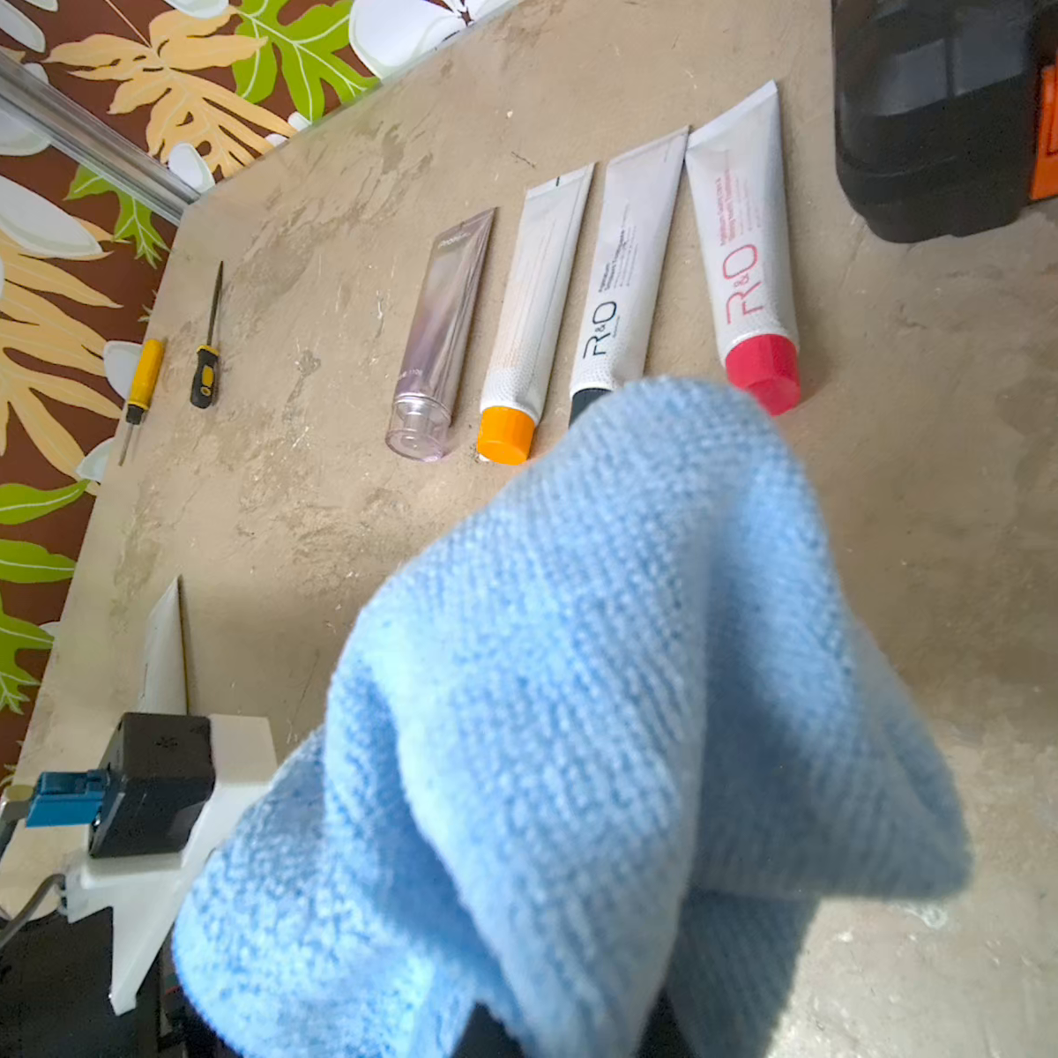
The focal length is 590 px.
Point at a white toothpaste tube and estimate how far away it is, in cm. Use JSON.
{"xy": [735, 163], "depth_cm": 27.5}
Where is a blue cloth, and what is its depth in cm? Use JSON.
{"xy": [623, 755], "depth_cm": 6.5}
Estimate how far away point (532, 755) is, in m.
0.066
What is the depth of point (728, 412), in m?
0.084
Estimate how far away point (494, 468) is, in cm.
33.5
